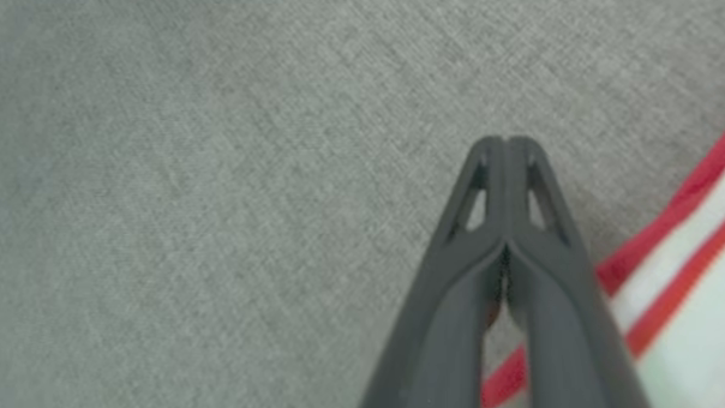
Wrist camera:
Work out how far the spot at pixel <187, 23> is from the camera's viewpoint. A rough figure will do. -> about 0.18 metres
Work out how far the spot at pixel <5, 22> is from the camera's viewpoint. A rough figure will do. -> about 0.22 metres
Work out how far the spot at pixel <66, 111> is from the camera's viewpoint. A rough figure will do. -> about 0.20 metres
